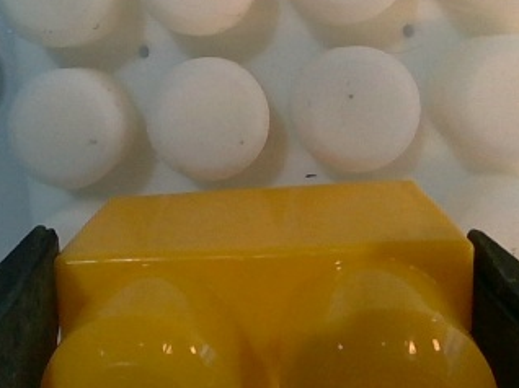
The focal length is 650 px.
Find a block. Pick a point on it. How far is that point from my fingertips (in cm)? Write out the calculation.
Where the fingertips would meet: pixel (255, 252), depth ≈ 10.2 cm
Block: pixel (229, 317), depth ≈ 9.0 cm
Ahead = object depth - fingertip depth = 9.0 - 10.2 = -1.2 cm
Right of the fingertips ≈ -0.5 cm
Down from the fingertips ≈ 0.6 cm
Distance = sqrt(ahead^2 + right^2 + down^2) = sqrt((-1.2)^2 + (-0.5)^2 + 0.6^2) = 1.4 cm
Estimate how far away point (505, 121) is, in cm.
12.9
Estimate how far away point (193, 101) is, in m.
0.136
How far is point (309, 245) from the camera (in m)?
0.091
